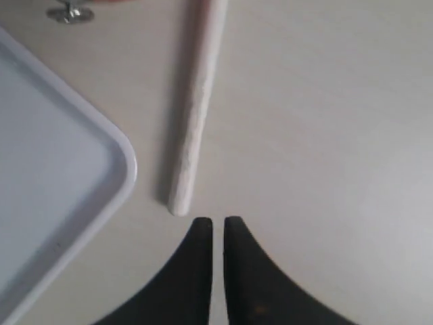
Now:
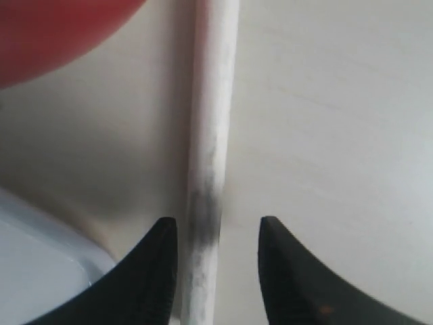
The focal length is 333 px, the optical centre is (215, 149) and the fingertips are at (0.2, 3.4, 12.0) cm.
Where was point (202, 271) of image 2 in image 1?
[188, 160]
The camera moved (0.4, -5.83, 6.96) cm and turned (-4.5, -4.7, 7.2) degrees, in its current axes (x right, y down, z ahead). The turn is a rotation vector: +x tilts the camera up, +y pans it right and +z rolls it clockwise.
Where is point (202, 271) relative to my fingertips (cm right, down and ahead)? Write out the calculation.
Match in image 1: (188, 160)
Lens distortion: small
With the camera's turn undone = (188, 160) rotated by (4.5, 4.7, -7.2) degrees = (215, 135)
Shift in y = 135 - 271 = -136 px
Pixels from centre = 135 - 149 = -14 px
Depth = (focal length * move down - pixels from centre * move ahead) / shift = (333 * (-5.83) - (-14) * 6.96) / (-136) = (-1941.39 - (-97.44)) / (-136) = -1843.95 / (-136) = 13.6 cm
Right of the camera = (x - centre x) * depth / focal length = (202 - 215) * 13.6 / 333 = -0.5 cm
Down from the camera = (y - centre y) * depth / focal length = (271 - 149) * 13.6 / 333 = 5.0 cm
Offset = (right, down, depth) - fingertips = (-0.5, 5.0, 13.6) - (0.2, 3.4, 12.0) = (-0.7, 1.6, 1.6) cm
Would the fingertips close on that exact spot? no
